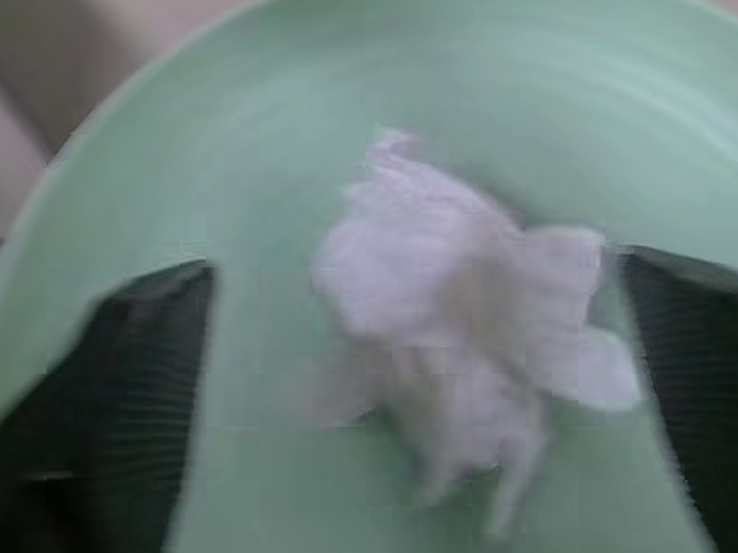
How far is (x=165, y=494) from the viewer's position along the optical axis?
0.256 feet

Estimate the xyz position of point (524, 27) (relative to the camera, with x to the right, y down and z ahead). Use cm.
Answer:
(4.1, -6.6, 17.2)

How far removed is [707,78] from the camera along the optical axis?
0.163m

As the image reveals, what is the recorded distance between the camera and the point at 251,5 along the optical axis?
0.508 ft

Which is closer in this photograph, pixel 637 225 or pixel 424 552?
pixel 424 552

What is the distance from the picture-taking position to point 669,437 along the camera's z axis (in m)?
0.089

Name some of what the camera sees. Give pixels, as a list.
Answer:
- crumpled white paper tissue (456, 318)

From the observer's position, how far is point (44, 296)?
130mm

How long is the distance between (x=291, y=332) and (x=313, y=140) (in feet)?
0.168

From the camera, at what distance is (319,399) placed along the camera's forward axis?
0.139 meters

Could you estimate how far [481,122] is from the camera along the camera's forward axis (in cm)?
17.2

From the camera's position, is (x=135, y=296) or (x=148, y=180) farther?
(x=148, y=180)

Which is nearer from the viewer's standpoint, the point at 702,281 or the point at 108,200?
the point at 702,281

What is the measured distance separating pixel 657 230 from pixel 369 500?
3.65 inches

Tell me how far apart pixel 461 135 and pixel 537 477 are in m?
0.087

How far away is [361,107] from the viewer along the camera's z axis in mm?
170

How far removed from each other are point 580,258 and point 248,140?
0.278ft

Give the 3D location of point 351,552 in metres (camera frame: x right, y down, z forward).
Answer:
(-0.003, 0.052, 0.128)
